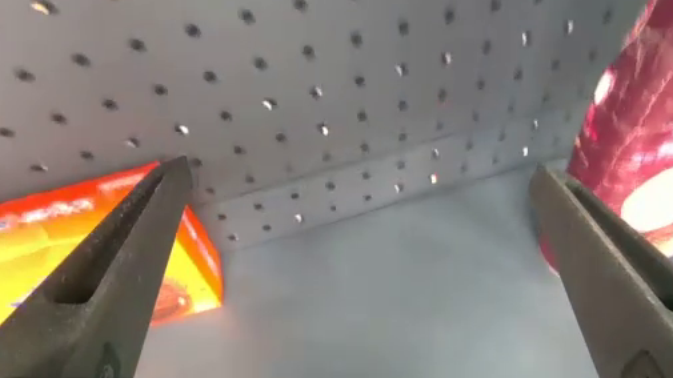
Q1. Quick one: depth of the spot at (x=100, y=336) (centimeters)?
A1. I'd say 7.4 cm.

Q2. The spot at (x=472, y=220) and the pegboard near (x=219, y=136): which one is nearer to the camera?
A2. That's the pegboard near (x=219, y=136).

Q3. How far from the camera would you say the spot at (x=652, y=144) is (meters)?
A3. Depth: 0.191 m.

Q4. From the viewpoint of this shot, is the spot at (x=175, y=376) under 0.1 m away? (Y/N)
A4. N.

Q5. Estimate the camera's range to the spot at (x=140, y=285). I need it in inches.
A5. About 3.6 in from the camera.

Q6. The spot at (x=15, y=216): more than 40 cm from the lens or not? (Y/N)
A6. N.

